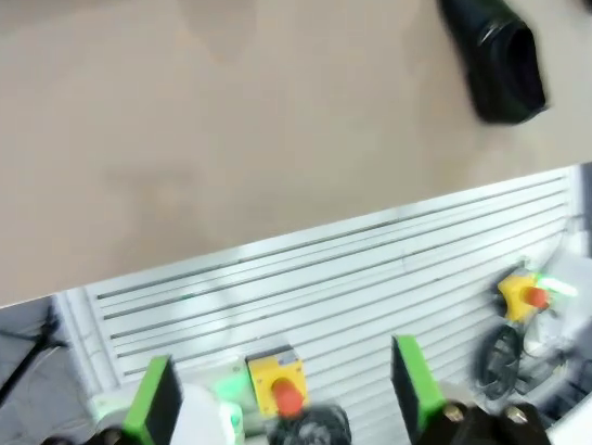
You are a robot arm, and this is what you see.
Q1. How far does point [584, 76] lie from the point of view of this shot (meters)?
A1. 0.570 meters

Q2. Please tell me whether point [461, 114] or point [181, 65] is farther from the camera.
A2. Point [461, 114]

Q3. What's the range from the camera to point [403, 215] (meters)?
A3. 0.621 meters

